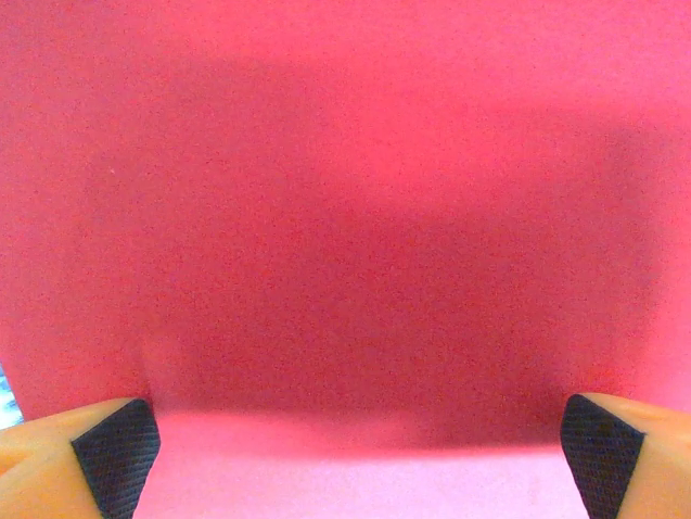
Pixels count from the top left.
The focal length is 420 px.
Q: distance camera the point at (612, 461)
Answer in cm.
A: 7.6 cm
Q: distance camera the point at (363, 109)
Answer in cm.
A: 7.5 cm
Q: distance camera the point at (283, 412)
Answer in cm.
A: 9.5 cm
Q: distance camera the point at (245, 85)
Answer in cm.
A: 7.4 cm
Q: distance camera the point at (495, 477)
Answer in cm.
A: 10.0 cm
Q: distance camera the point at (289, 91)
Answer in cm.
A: 7.4 cm
